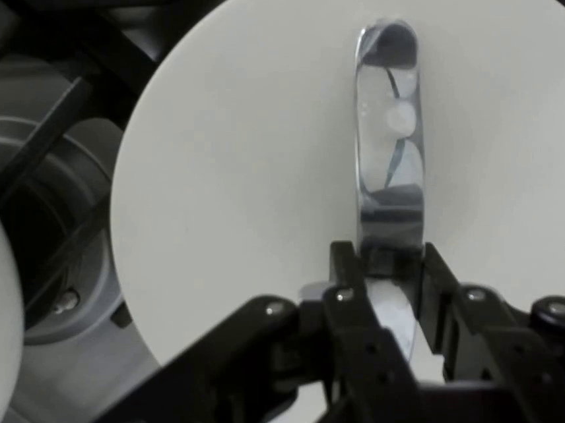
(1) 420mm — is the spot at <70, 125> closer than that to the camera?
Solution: Yep.
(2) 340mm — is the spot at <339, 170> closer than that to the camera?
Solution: Yep.
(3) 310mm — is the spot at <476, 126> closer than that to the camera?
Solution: Yep.
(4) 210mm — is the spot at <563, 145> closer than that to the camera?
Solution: Yep.
